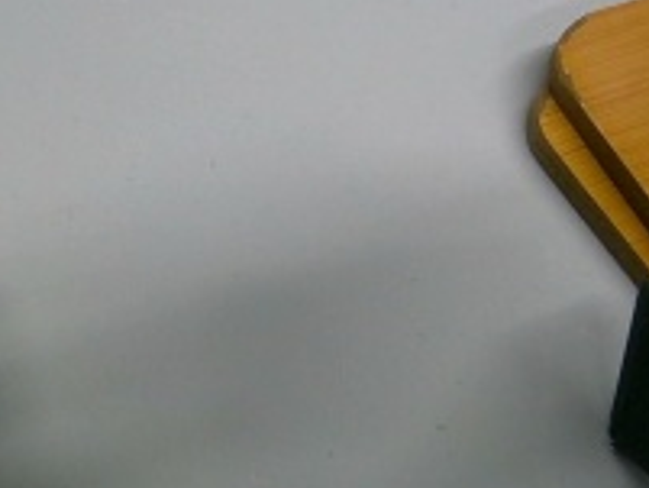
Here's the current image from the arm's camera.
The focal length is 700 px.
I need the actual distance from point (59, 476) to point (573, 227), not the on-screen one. approx 8.7 cm
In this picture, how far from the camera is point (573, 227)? 11.9 cm or so.
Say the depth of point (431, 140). Point (431, 140) sits about 12.4 cm away.
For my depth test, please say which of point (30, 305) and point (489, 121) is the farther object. Point (489, 121) lies farther out.
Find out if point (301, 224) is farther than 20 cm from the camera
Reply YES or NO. NO
